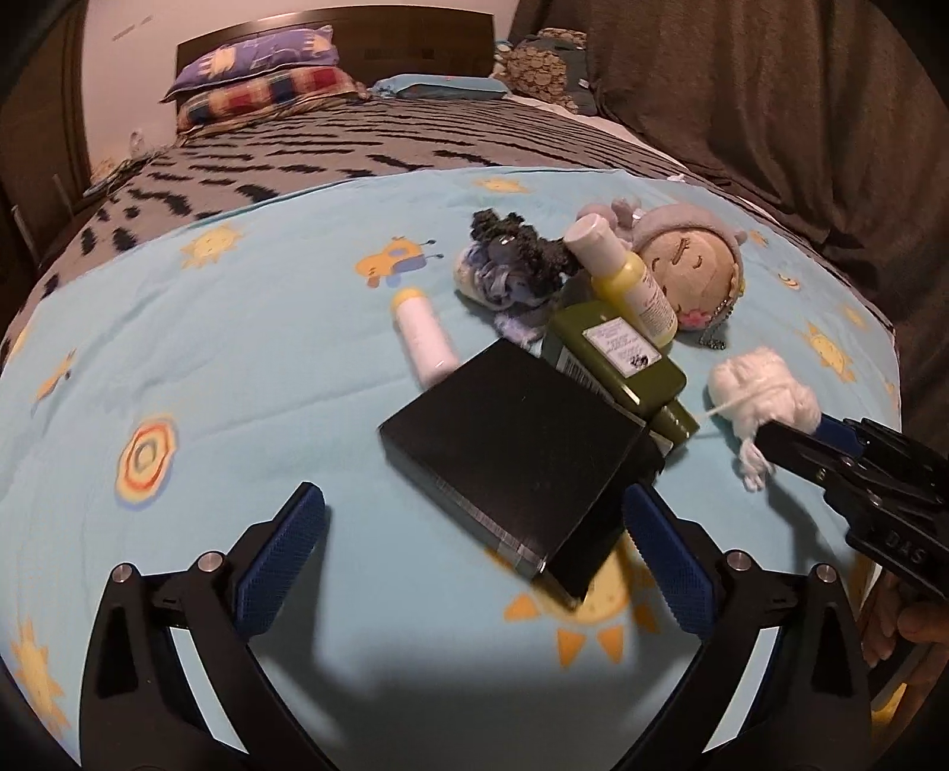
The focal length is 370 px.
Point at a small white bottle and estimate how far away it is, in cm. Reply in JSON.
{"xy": [433, 357], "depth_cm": 15.2}
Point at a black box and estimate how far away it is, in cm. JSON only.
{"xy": [522, 454], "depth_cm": 11.6}
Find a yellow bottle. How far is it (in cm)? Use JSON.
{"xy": [621, 277], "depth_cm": 16.2}
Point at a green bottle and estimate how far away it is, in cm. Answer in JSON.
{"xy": [588, 341], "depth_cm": 15.2}
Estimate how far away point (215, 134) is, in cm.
74.8
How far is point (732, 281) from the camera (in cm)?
16.2
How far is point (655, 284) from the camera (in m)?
0.17
